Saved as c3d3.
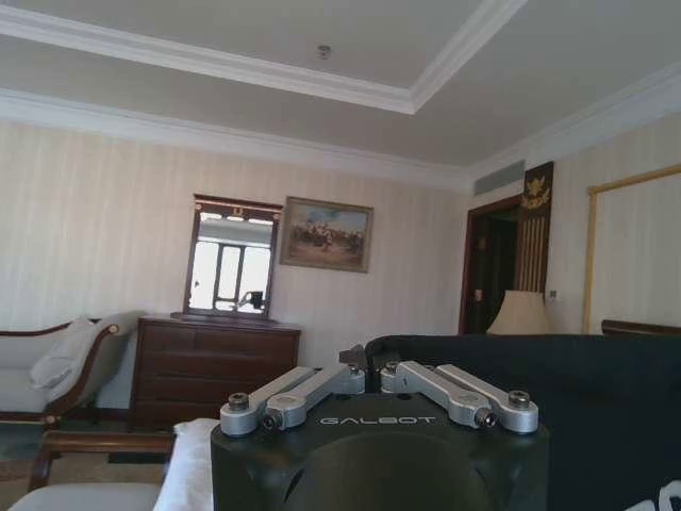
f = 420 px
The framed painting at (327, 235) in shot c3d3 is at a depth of 378 centimeters.
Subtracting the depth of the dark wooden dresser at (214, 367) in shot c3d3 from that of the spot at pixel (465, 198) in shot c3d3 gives 104 centimeters.
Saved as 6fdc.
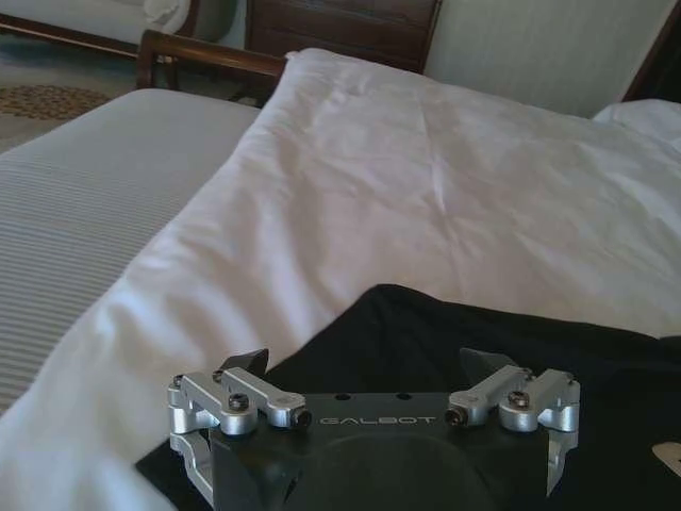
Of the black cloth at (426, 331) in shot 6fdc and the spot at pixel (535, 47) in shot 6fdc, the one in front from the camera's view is the black cloth at (426, 331) in shot 6fdc.
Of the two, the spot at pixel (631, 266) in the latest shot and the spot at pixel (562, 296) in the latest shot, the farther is the spot at pixel (631, 266) in the latest shot.
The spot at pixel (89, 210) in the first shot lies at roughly 336 centimeters from the camera.
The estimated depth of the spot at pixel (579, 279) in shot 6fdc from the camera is 47 centimeters.
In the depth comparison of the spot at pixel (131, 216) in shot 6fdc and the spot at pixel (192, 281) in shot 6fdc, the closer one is the spot at pixel (192, 281) in shot 6fdc.
